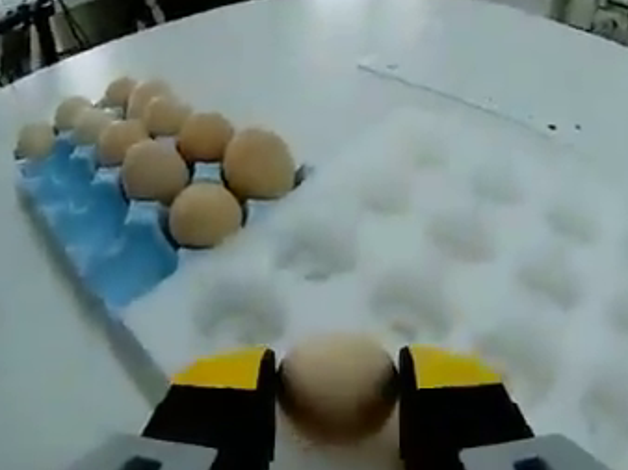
Question: Distance from camera: which is greater, the spot at (615, 396) or the spot at (467, 223)?
Answer: Probably the spot at (467, 223).

Question: Looking at this photo, is the spot at (88, 192) farther from the camera than the spot at (227, 30)?
Answer: no

Question: distance from camera to the spot at (314, 248)?
Answer: Looks like 0.192 meters.

Question: How much is the distance from the spot at (227, 30) to the spot at (615, 396)?
Answer: Straight line: 0.672 meters.

Question: What's the length of the vector from the spot at (73, 67) to the spot at (88, 192)?
Answer: My estimate is 0.441 meters.

